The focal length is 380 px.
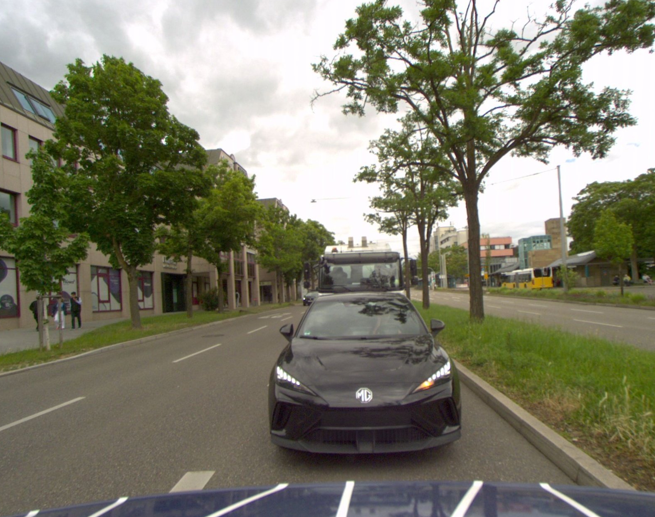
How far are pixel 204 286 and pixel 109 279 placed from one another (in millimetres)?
12602

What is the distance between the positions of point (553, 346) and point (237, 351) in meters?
8.24

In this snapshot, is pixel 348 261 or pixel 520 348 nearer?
pixel 520 348

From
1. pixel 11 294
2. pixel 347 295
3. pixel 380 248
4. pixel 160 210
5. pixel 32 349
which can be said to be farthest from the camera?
pixel 11 294

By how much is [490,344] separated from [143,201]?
15.3 m

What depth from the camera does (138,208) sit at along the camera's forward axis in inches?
767

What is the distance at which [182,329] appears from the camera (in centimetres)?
1675

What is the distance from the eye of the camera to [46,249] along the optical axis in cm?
1188

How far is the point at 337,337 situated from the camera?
5.34m

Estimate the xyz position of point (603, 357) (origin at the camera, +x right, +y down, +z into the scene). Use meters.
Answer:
(5.01, 1.79, 6.41)

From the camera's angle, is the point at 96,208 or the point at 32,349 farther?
the point at 96,208

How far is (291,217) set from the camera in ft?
170

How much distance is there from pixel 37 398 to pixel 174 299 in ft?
93.9

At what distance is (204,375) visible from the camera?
8.04 metres

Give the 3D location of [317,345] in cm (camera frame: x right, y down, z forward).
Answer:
(-13, 127, 539)

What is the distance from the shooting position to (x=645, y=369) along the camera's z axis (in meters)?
5.64

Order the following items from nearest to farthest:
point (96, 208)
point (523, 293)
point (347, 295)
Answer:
point (347, 295)
point (96, 208)
point (523, 293)

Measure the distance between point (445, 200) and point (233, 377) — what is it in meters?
13.7

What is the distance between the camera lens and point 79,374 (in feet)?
28.7

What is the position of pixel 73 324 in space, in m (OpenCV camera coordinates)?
(-11.90, 3.21, 18.43)

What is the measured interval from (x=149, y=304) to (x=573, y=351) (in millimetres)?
30372

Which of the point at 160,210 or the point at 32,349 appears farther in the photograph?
the point at 160,210

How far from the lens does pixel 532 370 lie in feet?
17.8
